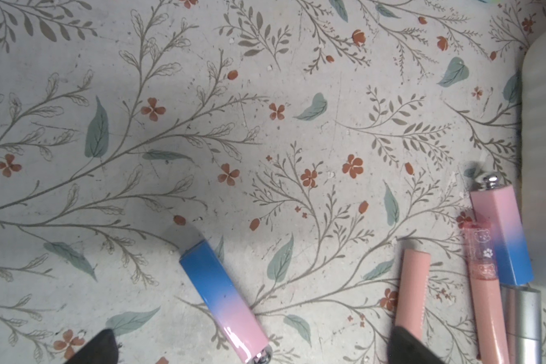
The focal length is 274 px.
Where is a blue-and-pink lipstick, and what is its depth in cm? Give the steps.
Pixel: (224, 301)
Endpoints: (212, 316), (241, 297)
Span in pixels = sqrt((241 - 212)^2 + (316 - 297)^2) = 35 px
Real span: about 1.9 cm
Depth = focal length * real span / span in pixels = 274 * 1.9 / 35 = 14.9 cm
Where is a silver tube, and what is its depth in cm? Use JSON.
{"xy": [522, 347], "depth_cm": 20.4}
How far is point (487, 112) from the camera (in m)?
0.229
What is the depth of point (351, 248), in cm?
19.7
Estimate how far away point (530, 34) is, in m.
0.243
